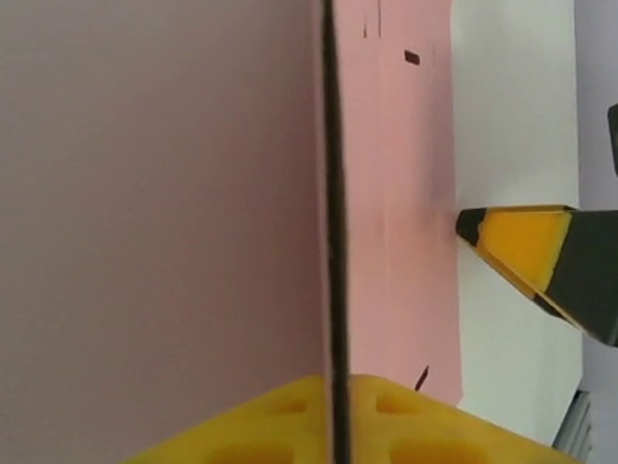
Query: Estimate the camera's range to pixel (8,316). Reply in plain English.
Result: That's 128 mm.
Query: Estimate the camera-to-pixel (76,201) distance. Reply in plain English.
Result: The depth is 139 mm.
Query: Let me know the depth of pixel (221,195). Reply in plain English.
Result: Roughly 179 mm from the viewpoint.
